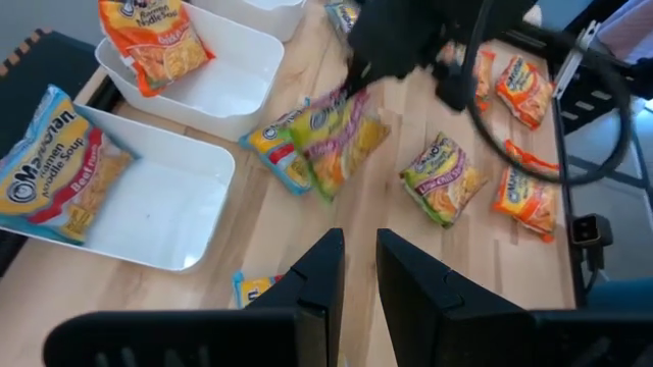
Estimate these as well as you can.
<question>depth from camera for point [28, 67]
Give it in inches. Just the number.</question>
<answer>48.9</answer>
<question>I'm trying to tell which is farther from the camera, point [38, 51] or point [487, 273].</question>
<answer>point [38, 51]</answer>
<question>Work out how far point [61, 167] is from the camera's viewpoint. Give it in inches. Just the number.</question>
<answer>12.6</answer>
<question>Which is closest to the camera between point [128, 164] and point [598, 159]?</question>
<answer>point [128, 164]</answer>
<question>What's the z-distance of point [180, 163] from the camera, in inches? Just the number.</question>
<answer>16.1</answer>
